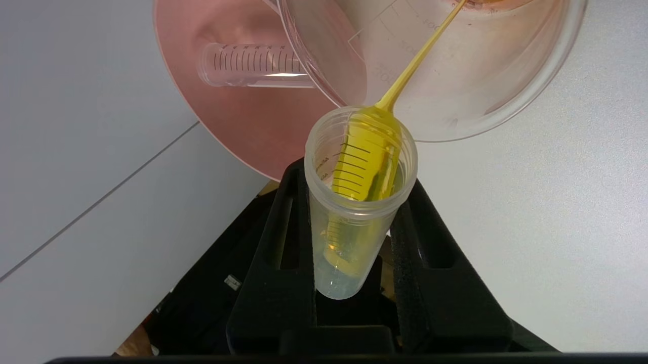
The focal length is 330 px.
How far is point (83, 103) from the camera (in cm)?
26.6
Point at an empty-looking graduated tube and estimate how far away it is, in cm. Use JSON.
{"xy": [235, 64], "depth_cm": 22.4}
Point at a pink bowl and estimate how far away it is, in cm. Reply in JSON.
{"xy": [259, 120], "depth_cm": 27.6}
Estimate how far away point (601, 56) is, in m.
0.153
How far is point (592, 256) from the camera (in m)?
0.235
